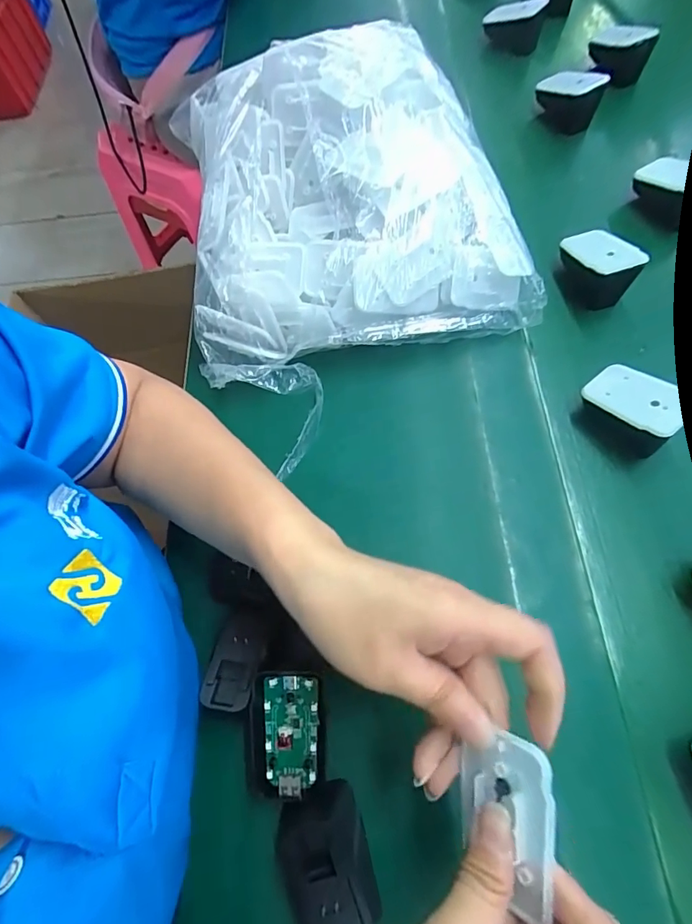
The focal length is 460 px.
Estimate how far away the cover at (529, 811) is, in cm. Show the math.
Endpoints: (512, 733), (522, 923)
Real size ~ 7.9 cm
Size in the image = sqrt((522 - 512)**2 + (923 - 733)**2) = 190 px
Depth = focal length * real size / size in the image = 460 * 7.9 / 190 = 19.1 cm
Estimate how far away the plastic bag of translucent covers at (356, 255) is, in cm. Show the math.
Endpoints: (274, 41), (458, 338)
Real size ~ 29.8 cm
Size in the image = sqrt((458 - 274)**2 + (338 - 41)**2) = 349 px
Depth = focal length * real size / size in the image = 460 * 29.8 / 349 = 39.3 cm
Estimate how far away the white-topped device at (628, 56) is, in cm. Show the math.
Endpoints: (588, 44), (656, 44)
Real size ~ 7.9 cm
Size in the image = 656 - 588 = 68 px
Depth = focal length * real size / size in the image = 460 * 7.9 / 68 = 53.4 cm
